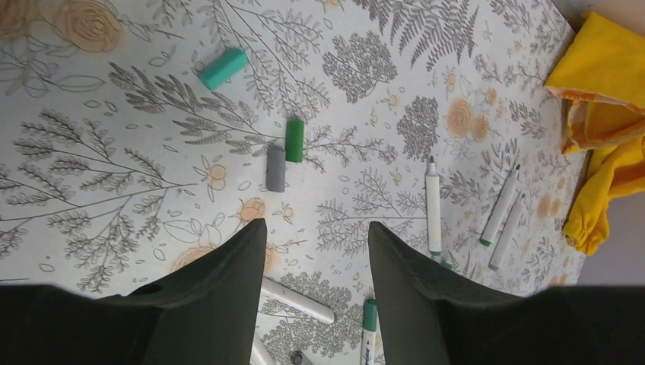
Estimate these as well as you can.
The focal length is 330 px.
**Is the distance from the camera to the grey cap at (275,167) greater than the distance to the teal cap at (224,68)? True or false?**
True.

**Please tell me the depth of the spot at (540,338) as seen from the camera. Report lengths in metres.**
0.037 m or so.

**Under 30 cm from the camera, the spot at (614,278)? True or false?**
False.

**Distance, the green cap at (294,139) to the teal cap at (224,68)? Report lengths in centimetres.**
Roughly 6.7 cm in a straight line.

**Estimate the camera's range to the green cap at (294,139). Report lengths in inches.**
The camera is 9.3 in from the green cap at (294,139).

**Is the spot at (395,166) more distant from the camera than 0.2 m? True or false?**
True.

